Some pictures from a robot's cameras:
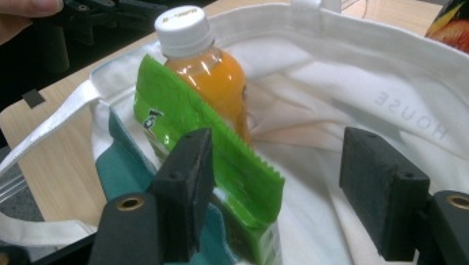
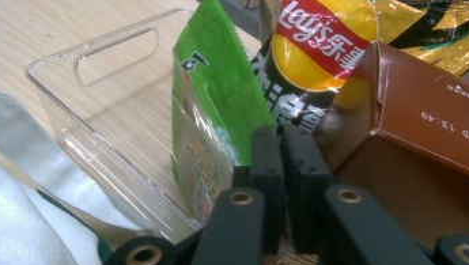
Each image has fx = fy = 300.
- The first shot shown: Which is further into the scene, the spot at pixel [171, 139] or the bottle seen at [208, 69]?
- The bottle seen at [208, 69].
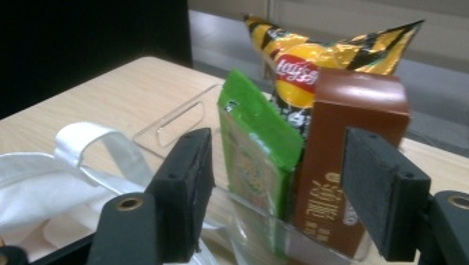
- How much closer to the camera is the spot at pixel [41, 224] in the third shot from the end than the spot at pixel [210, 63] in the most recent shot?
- 177.6 centimeters.
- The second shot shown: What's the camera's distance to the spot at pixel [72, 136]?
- Approximately 27.0 centimeters.
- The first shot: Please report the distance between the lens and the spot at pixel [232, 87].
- Approximately 18.3 centimeters.
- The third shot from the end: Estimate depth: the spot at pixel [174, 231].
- Approximately 7.3 centimeters.
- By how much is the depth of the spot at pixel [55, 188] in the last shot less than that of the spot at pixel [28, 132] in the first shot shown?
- 14.5 centimeters.
